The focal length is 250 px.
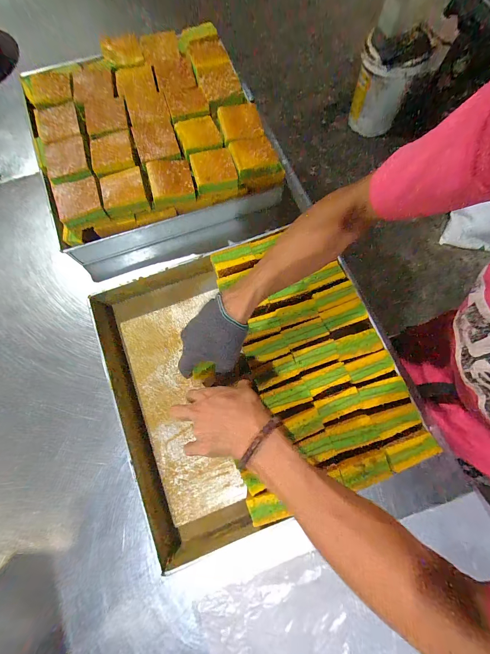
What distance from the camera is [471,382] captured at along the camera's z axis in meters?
0.32

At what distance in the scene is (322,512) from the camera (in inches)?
9.31

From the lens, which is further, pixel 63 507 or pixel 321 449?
pixel 63 507

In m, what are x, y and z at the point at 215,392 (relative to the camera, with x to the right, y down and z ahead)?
(-0.038, 0.084, 0.326)

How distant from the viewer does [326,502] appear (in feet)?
0.78

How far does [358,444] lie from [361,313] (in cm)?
20.9

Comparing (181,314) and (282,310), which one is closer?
(282,310)

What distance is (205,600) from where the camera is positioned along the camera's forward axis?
39.9 centimetres

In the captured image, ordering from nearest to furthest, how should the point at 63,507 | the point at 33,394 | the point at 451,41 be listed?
the point at 451,41
the point at 63,507
the point at 33,394

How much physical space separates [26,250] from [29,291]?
8.8 centimetres

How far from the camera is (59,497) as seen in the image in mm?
442

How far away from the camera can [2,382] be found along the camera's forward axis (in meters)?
0.51

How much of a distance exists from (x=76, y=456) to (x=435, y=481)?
2.120 feet

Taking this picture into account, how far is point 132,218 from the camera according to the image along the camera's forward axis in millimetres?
459

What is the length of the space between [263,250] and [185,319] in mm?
198

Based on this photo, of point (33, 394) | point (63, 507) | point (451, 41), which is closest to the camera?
point (451, 41)

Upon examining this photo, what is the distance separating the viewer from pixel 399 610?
199 millimetres

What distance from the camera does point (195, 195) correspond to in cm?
46.6

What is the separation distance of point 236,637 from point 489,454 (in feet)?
1.64

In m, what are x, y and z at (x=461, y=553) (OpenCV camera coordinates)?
(0.379, 0.396, 0.445)

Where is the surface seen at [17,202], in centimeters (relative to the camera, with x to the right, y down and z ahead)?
(-50.5, -27.5, 56.5)

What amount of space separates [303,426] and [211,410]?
0.17 metres

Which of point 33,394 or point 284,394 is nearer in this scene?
point 284,394
